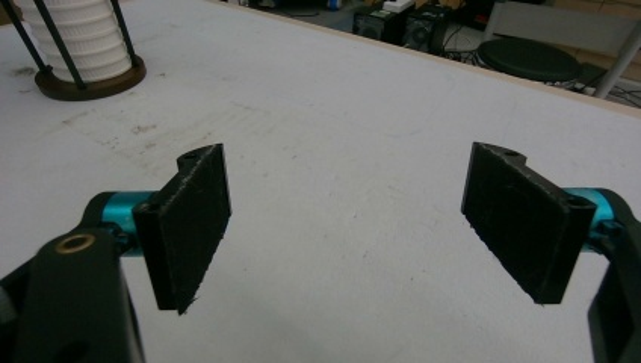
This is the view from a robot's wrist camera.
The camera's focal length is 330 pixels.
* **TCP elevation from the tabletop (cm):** 10
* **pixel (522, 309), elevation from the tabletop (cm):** 0
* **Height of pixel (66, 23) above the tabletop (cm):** 7
